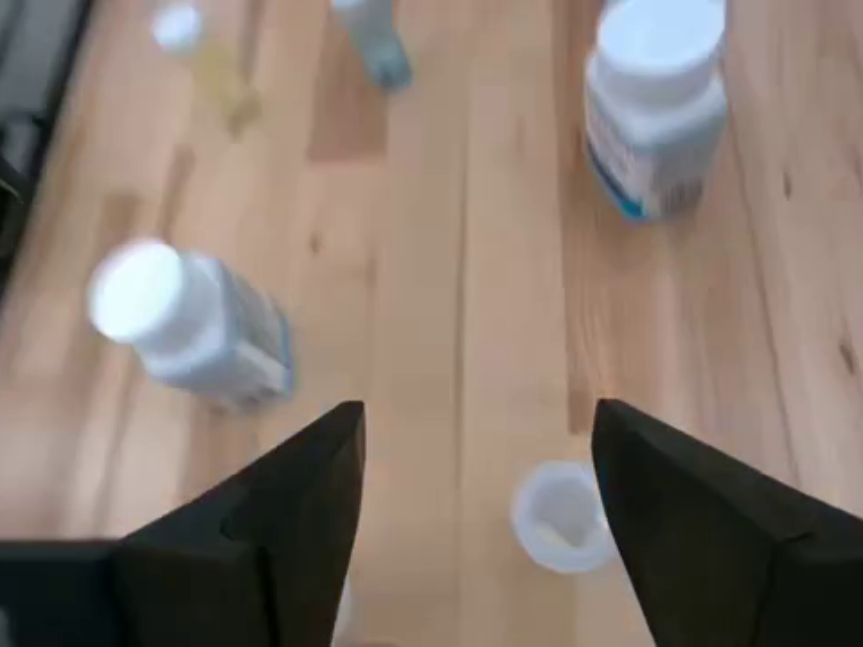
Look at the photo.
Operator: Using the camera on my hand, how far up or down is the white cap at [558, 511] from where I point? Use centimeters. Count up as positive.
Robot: -8.9
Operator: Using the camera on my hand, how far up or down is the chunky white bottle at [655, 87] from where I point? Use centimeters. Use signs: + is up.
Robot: +6.2
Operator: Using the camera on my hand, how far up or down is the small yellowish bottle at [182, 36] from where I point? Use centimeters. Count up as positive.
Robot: +9.0
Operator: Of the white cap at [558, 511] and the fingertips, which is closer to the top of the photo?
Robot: The fingertips.
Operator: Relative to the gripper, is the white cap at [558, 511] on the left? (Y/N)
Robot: N.
